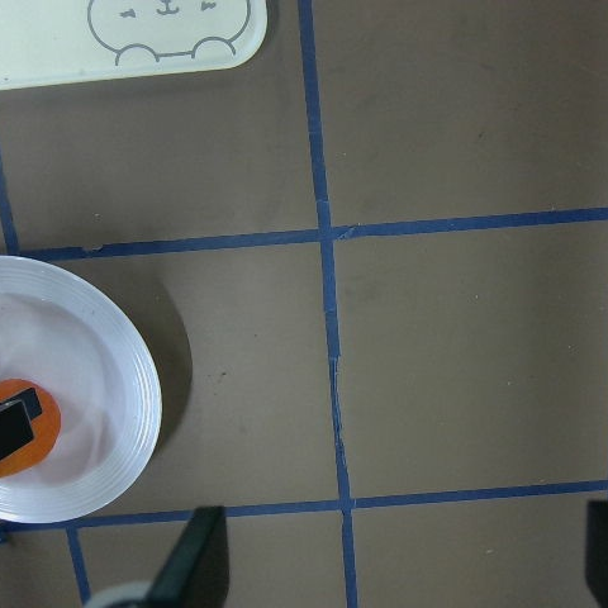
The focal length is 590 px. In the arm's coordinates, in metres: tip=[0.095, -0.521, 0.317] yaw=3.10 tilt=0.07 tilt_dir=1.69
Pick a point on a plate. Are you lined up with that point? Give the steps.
Plate: pixel (28, 319)
Where the gripper would land: (369, 304)
Gap right in the picture ≈ -0.267 m
Gap up in the picture ≈ -0.001 m
Picture right, in the arm's axes = (cos(yaw), sin(yaw)) = (cos(3.10), sin(3.10)) = (-0.999, 0.042)
Picture up, in the arm's axes = (-sin(yaw), cos(yaw)) = (-0.042, -0.999)
Move = gap right · picture right + gap up · picture up = -0.267 · (-0.999, 0.042) + (-0.001) · (-0.042, -0.999) = (0.267, -0.010) m
Target = tip + move = (0.095, -0.521) + (0.267, -0.010) = (0.362, -0.531) m
Length of the move = √(0.267² + (-0.010)²) = 0.267 m
Lined up (within 0.02 m)? 0.267 ≥ 0.02, so no
